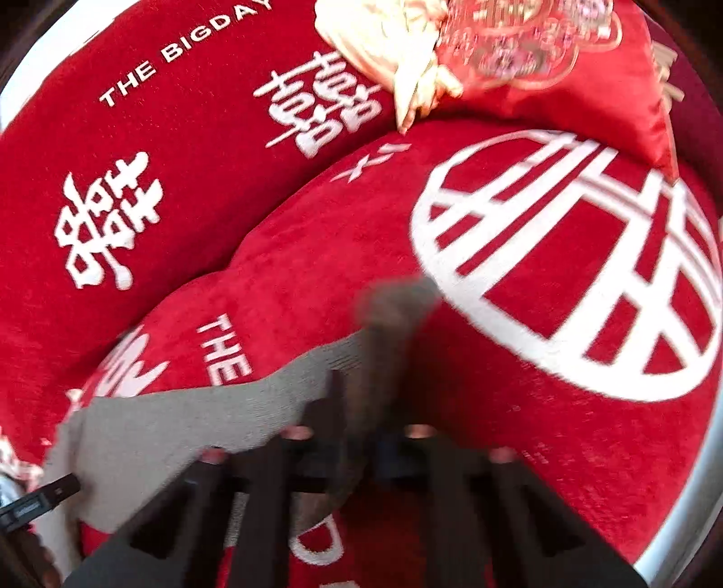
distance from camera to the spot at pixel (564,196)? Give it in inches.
5.6 in
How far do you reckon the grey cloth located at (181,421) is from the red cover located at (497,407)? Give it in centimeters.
19.5 cm
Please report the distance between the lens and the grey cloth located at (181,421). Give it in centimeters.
15.7 cm
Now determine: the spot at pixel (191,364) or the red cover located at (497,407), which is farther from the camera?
the spot at pixel (191,364)
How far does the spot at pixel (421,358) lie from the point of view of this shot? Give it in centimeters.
12.7 cm
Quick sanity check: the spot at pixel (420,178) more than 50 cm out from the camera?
no
